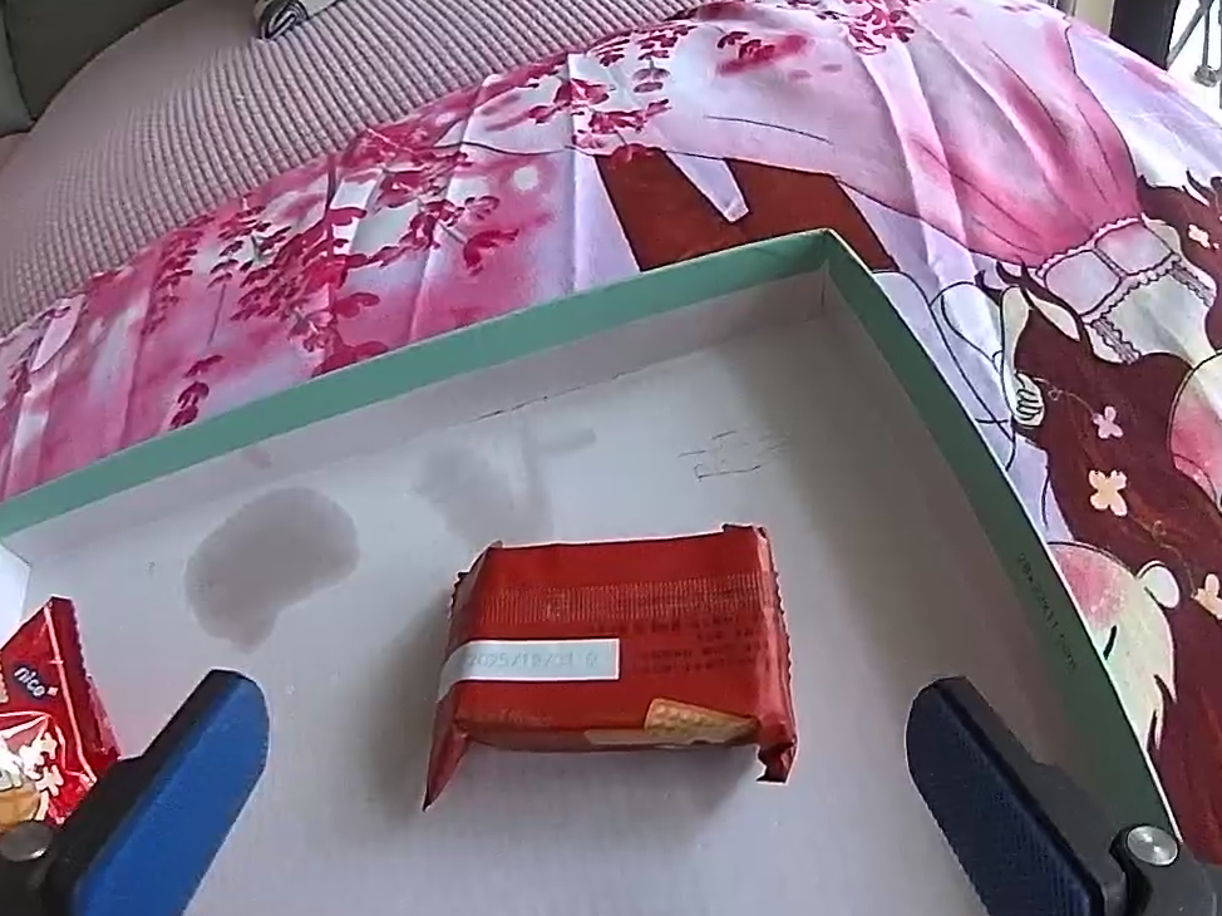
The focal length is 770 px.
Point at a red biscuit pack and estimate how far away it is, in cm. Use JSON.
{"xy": [612, 654], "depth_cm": 14.2}
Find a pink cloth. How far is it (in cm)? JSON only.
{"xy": [819, 121], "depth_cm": 27.4}
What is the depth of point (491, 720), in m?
0.138
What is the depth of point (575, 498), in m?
0.195
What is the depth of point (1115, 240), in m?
0.209
